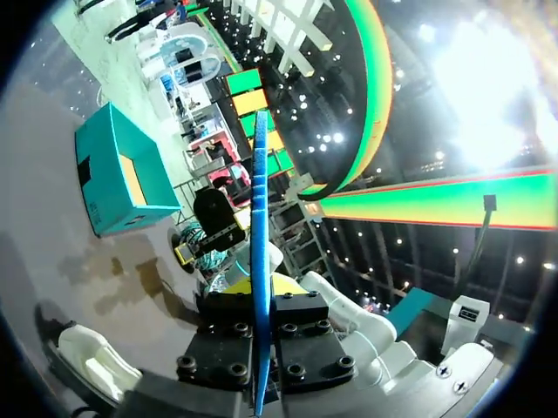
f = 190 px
(1) Estimate depth: the spot at (x=414, y=247). [meters] A rough figure will do. Digits only.
Solution: 4.2
(2) Estimate depth: the spot at (x=389, y=338). [meters] A rough figure will do. Digits only.
Solution: 0.3
(3) Estimate depth: the spot at (x=140, y=163). [meters] A rough figure will do. Digits only.
Solution: 0.6
